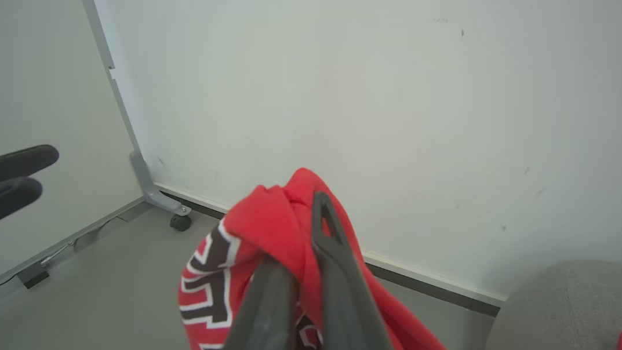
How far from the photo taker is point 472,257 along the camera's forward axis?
1.882ft

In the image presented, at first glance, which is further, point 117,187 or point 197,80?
point 117,187

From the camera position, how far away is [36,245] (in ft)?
2.46

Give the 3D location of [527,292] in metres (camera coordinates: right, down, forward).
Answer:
(0.319, 0.173, 0.380)

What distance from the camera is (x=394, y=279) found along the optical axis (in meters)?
0.70

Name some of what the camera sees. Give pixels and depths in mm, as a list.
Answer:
- small black caster [180, 221]: 905 mm

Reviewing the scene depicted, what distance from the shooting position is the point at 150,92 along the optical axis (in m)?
0.85

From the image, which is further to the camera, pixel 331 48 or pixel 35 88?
pixel 35 88

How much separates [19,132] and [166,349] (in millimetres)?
637

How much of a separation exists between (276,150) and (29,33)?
25.35 inches

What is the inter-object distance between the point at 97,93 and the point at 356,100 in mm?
736

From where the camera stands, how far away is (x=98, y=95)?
2.636ft

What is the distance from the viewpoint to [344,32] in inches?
20.10

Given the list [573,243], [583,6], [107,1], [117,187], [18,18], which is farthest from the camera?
[117,187]

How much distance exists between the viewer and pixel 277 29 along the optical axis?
0.57 m

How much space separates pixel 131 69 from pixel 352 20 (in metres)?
0.69

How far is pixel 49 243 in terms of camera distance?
0.78 meters

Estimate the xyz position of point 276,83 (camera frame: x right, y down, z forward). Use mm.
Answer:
(-75, -200, 625)
